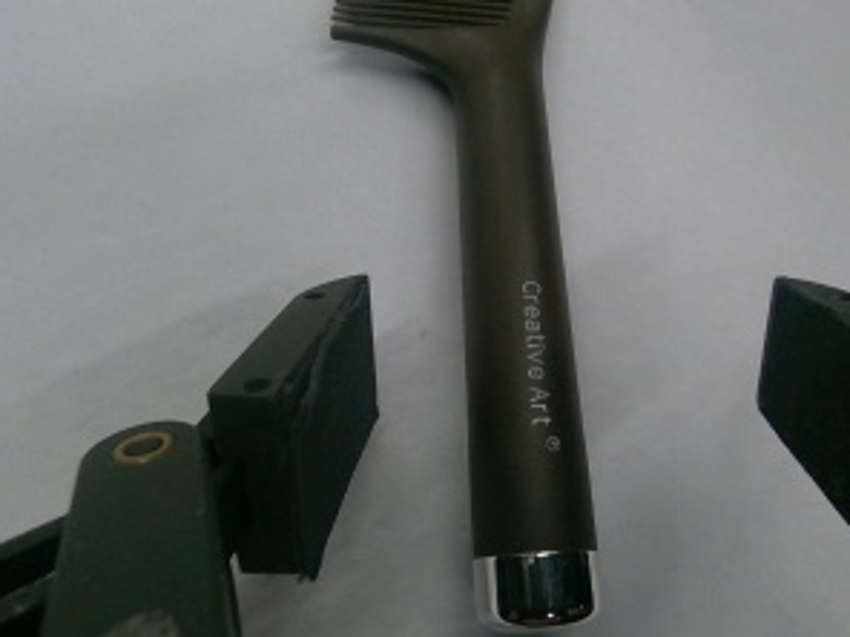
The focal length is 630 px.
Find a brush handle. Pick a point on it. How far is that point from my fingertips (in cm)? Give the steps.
Where the fingertips would meet: at (561, 321), depth ≈ 11.2 cm
Brush handle: at (532, 515), depth ≈ 9.3 cm
Forward = object depth − fingertip depth = 9.3 − 11.2 = -1.9 cm
Right of the fingertips ≈ -0.6 cm
Down from the fingertips ≈ 2.9 cm
Straight-line distance = √(forward² + right² + down²) = √((-1.9)² + (-0.6)² + 2.9²) = 3.5 cm
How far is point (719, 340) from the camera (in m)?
0.135
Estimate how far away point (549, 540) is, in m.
0.092
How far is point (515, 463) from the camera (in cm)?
9.6
